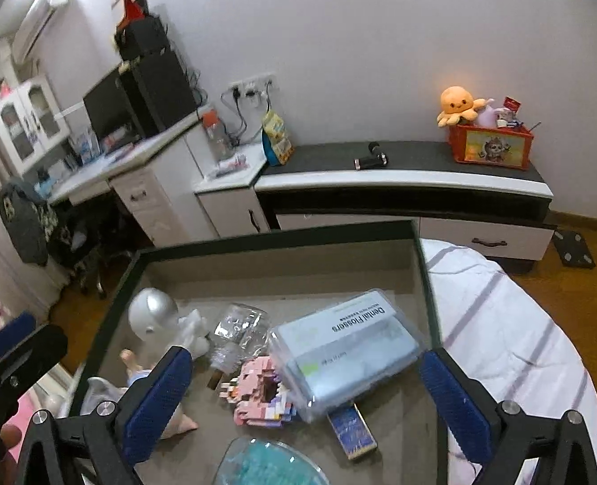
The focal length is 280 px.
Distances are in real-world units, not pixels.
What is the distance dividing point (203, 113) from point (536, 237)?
1567 mm

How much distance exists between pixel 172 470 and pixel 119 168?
115.0 centimetres

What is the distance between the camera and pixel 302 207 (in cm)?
112.2

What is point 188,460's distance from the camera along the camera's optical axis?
14.8 cm

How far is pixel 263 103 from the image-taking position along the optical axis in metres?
1.18

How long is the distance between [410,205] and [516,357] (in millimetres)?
870

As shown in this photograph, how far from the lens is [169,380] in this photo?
0.270ft

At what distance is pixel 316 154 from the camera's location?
1184 millimetres

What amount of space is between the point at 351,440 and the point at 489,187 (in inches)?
37.18

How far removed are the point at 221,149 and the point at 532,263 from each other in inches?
60.87

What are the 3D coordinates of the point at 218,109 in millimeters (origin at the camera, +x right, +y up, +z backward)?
(-405, 687, -1252)

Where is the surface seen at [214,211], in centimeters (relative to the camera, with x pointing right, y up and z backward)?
(-38.9, 14.7, -123.9)

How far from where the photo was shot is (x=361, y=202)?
1.01 m

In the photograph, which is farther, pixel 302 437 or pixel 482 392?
pixel 302 437

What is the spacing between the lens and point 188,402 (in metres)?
0.19

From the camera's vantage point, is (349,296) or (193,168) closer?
(349,296)

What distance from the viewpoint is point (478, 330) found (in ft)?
0.56

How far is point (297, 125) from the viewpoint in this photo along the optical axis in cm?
123.6

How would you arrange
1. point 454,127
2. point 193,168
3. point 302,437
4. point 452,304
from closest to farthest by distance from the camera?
point 302,437 → point 452,304 → point 454,127 → point 193,168

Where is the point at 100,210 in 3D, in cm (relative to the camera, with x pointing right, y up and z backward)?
(-135.7, 26.2, -152.9)

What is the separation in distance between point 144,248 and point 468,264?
6.562 feet

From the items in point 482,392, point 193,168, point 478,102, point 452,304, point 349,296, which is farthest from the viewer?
point 193,168

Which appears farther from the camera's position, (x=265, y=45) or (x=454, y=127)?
(x=265, y=45)
